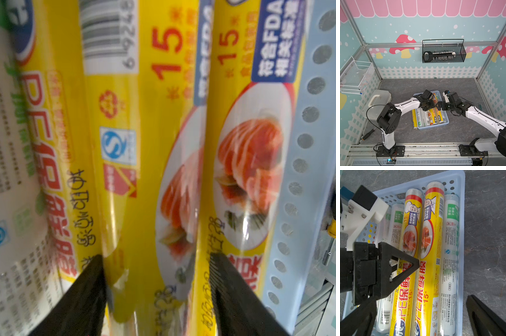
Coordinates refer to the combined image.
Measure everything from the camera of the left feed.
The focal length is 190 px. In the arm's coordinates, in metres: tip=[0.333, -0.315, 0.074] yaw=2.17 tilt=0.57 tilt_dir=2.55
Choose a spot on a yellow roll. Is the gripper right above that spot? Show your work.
Yellow roll: pixel (147, 168)
Where the gripper would land: (156, 267)
Gap right in the image ≈ -0.014 m
Gap up in the image ≈ 0.056 m
Image right, in the arm's axes = (cos(yaw), sin(yaw)) = (cos(2.17), sin(2.17)) = (-0.564, 0.826)
Image up, in the arm's axes = (-sin(yaw), cos(yaw)) = (-0.826, -0.564)
Move = gap right × image right + gap up × image up = -0.014 × (-0.564, 0.826) + 0.056 × (-0.826, -0.564) = (-0.038, -0.043) m
Target = tip + move = (0.333, -0.315) + (-0.038, -0.043) = (0.295, -0.358) m
Length of the move = √((-0.038)² + (-0.043)²) = 0.057 m
Lined up (within 0.02 m)? 0.057 ≥ 0.02, so no
